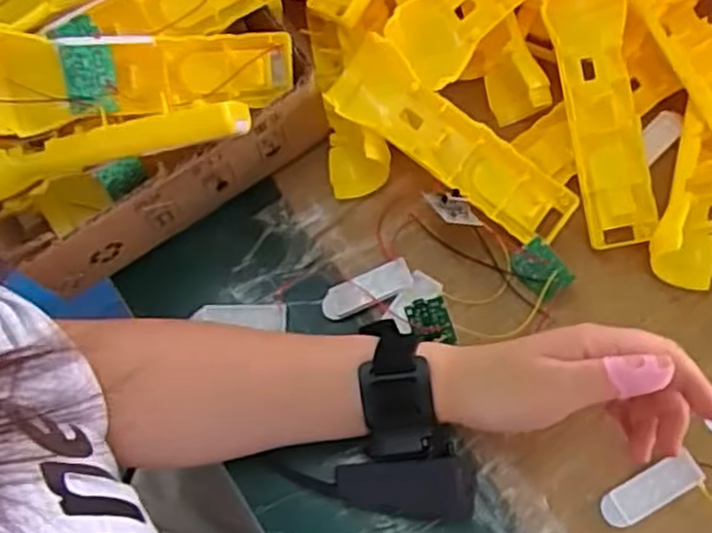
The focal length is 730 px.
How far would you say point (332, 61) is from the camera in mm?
506

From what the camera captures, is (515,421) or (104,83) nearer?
(515,421)

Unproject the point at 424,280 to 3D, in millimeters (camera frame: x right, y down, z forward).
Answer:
(42, 8, 451)

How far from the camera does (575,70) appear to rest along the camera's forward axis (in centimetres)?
46.0

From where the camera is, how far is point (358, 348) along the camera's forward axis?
390mm

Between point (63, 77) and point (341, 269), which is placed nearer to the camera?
point (63, 77)

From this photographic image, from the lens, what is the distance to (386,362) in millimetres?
371

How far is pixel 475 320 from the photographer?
0.448 meters

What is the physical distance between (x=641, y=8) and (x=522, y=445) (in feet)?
0.910

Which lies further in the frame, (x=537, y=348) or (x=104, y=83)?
(x=104, y=83)

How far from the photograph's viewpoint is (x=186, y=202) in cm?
45.0

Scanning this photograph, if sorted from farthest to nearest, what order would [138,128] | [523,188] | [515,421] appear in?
[523,188] > [138,128] > [515,421]

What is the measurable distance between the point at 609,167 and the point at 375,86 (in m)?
0.155

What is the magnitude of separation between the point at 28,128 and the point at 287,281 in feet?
0.554

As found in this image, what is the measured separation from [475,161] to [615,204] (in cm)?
9.2

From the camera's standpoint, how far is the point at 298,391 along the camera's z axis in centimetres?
39.4

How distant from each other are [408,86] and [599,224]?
0.145 metres

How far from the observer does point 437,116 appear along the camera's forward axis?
1.452ft

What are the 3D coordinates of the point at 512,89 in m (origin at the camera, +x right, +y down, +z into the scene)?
(0.106, -0.120, 0.496)

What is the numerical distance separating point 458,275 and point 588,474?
0.140 metres

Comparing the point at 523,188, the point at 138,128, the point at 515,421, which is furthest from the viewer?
the point at 523,188

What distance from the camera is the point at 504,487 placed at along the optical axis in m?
0.407

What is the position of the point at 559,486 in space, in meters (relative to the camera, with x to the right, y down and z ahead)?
(0.114, 0.124, 0.405)
